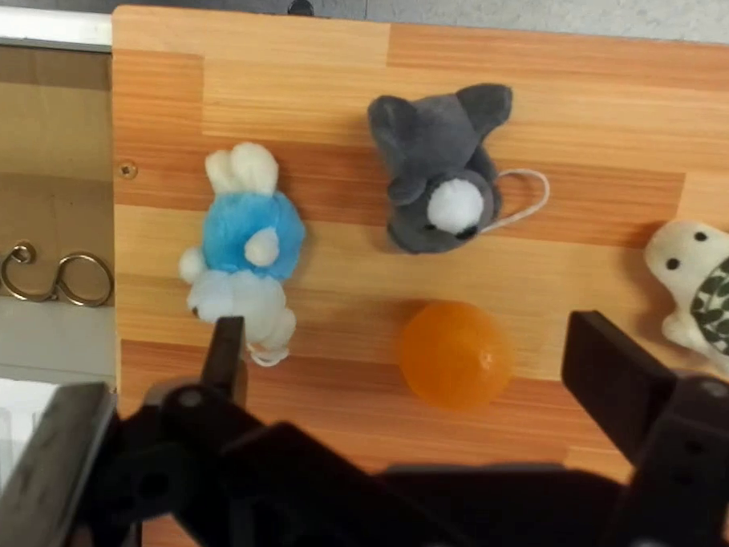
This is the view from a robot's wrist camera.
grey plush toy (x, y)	<438, 168>
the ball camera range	24.2 centimetres
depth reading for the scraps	Not in view
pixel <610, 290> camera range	25.7 centimetres
